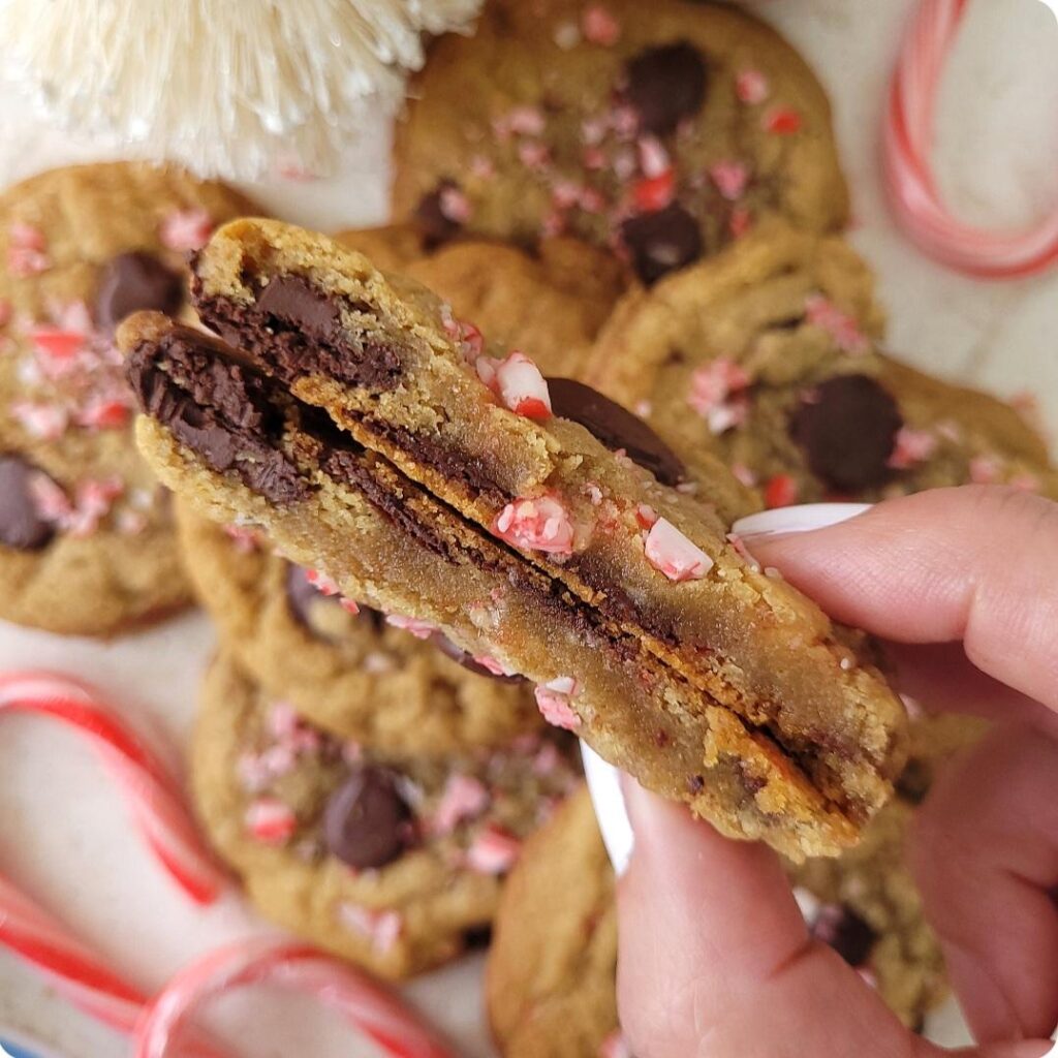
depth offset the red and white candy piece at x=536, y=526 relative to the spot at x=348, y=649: -7.5 cm
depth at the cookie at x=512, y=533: 15.4 cm
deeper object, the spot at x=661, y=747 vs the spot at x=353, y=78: the spot at x=353, y=78
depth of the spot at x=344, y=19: 19.9 cm
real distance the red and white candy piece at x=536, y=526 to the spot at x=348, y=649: 8.1 cm
